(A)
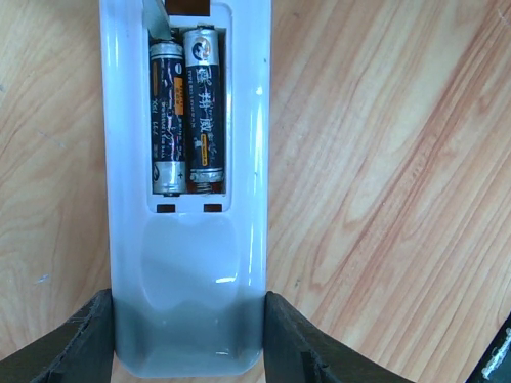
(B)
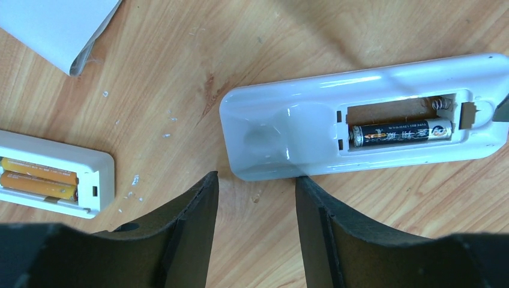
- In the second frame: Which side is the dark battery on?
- Right.
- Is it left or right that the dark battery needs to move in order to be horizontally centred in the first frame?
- Right.
